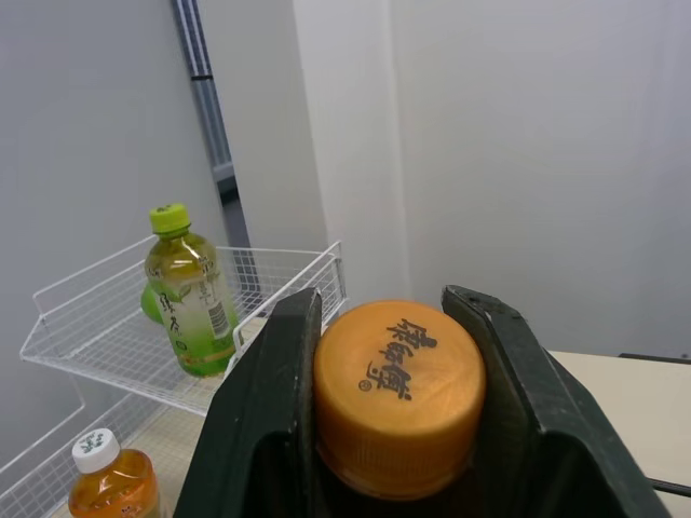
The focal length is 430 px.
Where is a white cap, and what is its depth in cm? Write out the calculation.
Location: (95, 451)
Edge pixels: (87, 434), (104, 467)
Size in pixels = sqrt((104 - 87)**2 + (467 - 434)**2) = 37 px
Actual size ~ 2.9 cm
Distance from the camera = focal length * actual size / size in pixels = 430 * 2.9 / 37 = 33.7 cm
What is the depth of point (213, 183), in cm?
86.9
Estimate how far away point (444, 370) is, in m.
0.071
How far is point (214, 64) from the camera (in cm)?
80.4
